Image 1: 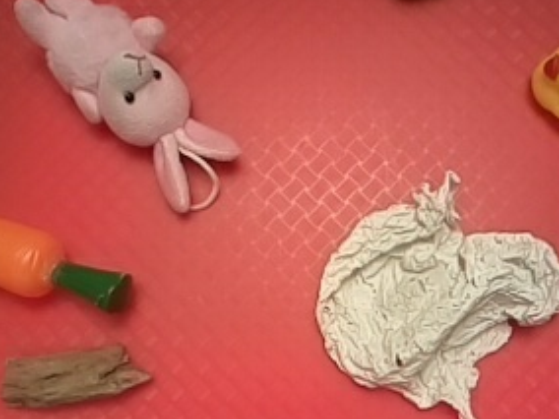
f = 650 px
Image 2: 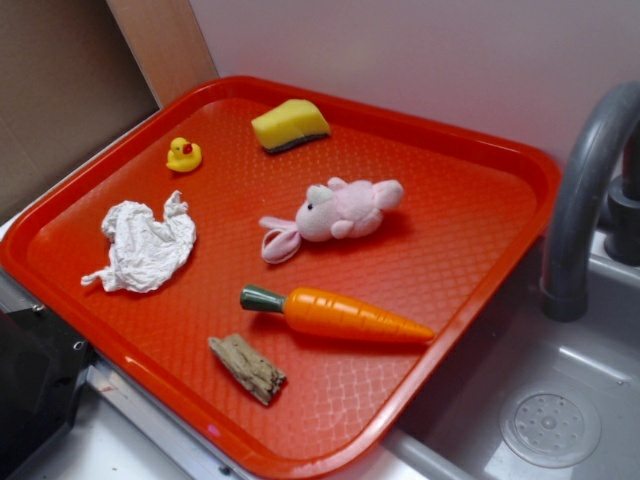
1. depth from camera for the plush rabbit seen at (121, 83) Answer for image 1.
Approx. 28.0 cm
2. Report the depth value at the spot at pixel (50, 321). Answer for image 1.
Approx. 29.3 cm
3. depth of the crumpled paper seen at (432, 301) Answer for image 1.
Approx. 26.7 cm
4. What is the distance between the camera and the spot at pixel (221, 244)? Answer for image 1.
Approx. 29.4 cm
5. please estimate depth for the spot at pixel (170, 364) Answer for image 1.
Approx. 28.4 cm
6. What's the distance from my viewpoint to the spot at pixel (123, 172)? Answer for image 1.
Approx. 30.6 cm
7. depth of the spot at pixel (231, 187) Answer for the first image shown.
Approx. 30.0 cm
